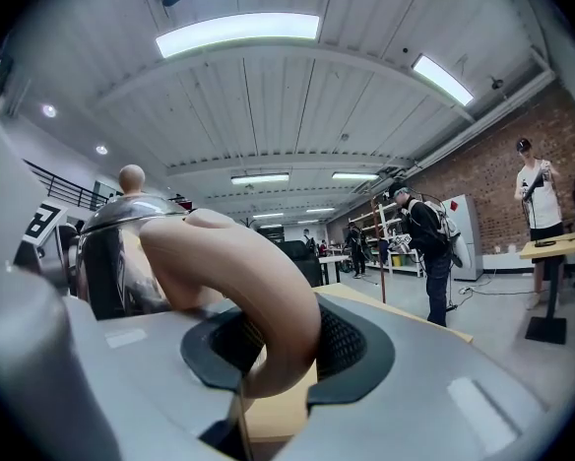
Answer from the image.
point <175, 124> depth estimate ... 119 centimeters
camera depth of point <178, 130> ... 129 centimeters
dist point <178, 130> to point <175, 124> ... 10 centimeters
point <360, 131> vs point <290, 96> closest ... Point <290, 96>
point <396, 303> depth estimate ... 147 centimeters
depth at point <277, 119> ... 142 centimeters
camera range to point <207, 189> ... 295 centimeters
